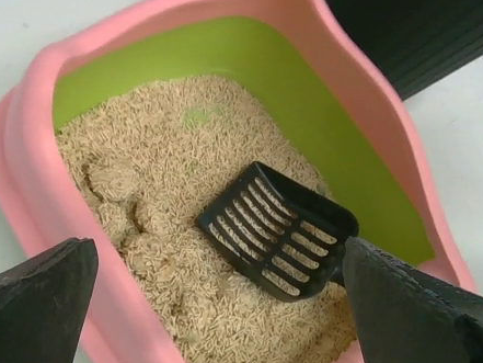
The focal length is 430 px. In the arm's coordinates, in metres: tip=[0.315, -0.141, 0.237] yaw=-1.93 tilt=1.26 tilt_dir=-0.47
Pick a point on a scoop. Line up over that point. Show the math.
Scoop: at (279, 229)
Going straight down, the gripper lands at: (128, 309)
Error right in the image: about 0.126 m
Error up in the image: about 0.073 m
Image right, in the arm's axes = (cos(yaw), sin(yaw)) = (cos(-1.93), sin(-1.93)) = (-0.352, -0.936)
Image up, in the arm's axes = (-sin(yaw), cos(yaw)) = (0.936, -0.352)
Move = error right * image right + error up * image up = 0.126 * (-0.352, -0.936) + 0.073 * (0.936, -0.352) = (0.024, -0.144) m
Goal = tip + move = (0.315, -0.141) + (0.024, -0.144) = (0.339, -0.285) m
Length of the move = sqrt(0.024^2 + (-0.144)^2) = 0.146 m
Lined up to begin with (within 0.02 m)? 0.146 >= 0.02, so no
